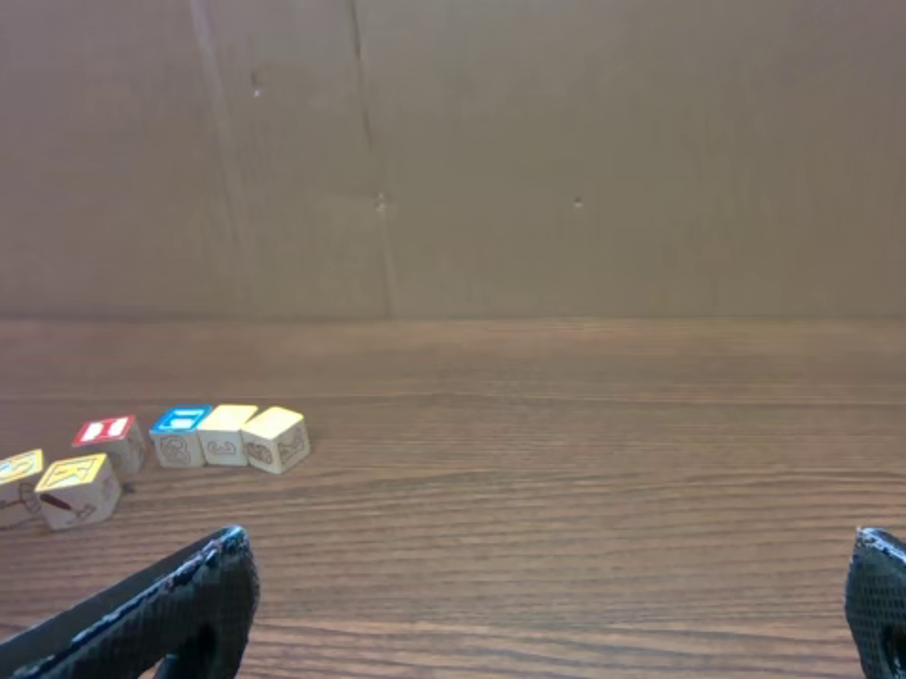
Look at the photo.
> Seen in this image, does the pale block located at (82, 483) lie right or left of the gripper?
left
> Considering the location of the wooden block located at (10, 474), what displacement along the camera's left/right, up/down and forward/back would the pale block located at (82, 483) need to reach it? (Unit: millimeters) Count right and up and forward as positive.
-48, +4, +6
